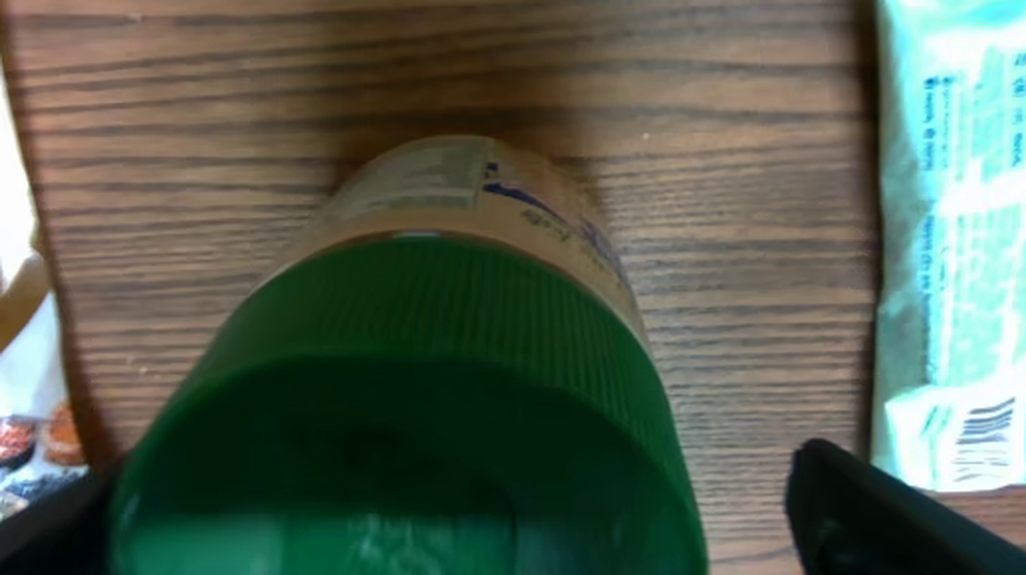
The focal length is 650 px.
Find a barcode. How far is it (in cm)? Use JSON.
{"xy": [983, 447], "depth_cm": 14.2}
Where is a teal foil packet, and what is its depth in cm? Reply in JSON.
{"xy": [1009, 46], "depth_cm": 10.5}
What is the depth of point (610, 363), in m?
0.071
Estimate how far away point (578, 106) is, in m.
0.134
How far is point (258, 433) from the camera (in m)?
0.063
